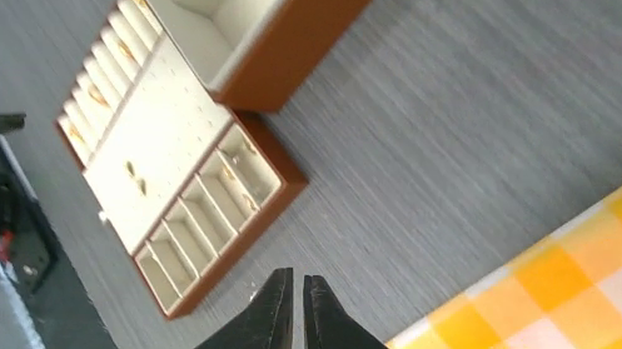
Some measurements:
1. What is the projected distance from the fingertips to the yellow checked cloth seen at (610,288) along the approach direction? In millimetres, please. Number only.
39
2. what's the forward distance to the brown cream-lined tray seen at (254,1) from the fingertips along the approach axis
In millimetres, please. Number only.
235
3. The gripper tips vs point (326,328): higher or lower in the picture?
higher
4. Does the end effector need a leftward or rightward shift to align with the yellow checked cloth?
right
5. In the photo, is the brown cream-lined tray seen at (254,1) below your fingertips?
no
